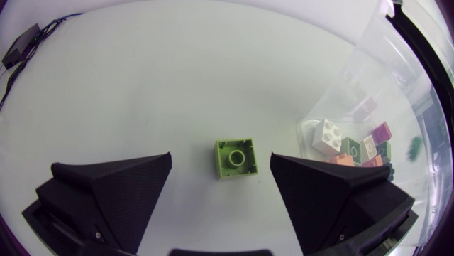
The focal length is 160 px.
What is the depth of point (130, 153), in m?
0.13
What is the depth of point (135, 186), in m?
0.06
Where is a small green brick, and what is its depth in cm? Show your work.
Pixel: (234, 150)
Endpoints: (233, 140), (237, 176)
Span in pixels = √((237 − 233)² + (176 − 140)²) = 36 px
Actual span ≈ 3.0 cm
Depth = focal length × actual span / span in pixels = 160 × 3.0 / 36 = 13.3 cm
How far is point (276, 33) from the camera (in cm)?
26.8
